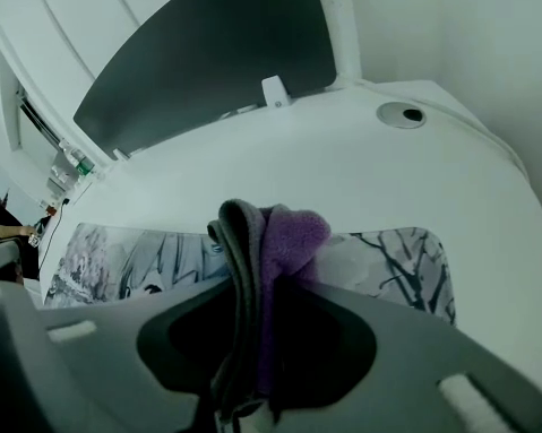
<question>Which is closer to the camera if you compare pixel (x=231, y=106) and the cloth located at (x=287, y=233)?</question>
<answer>the cloth located at (x=287, y=233)</answer>
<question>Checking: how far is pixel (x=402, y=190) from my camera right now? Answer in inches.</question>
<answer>5.1 in</answer>
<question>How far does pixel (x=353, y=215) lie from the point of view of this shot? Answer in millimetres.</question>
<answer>137 mm</answer>
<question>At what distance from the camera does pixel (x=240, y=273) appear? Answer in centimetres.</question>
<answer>9.4 cm</answer>
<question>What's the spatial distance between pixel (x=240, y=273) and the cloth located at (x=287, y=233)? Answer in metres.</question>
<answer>0.036 m</answer>
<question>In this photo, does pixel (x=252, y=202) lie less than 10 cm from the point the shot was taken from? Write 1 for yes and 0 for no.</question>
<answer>0</answer>
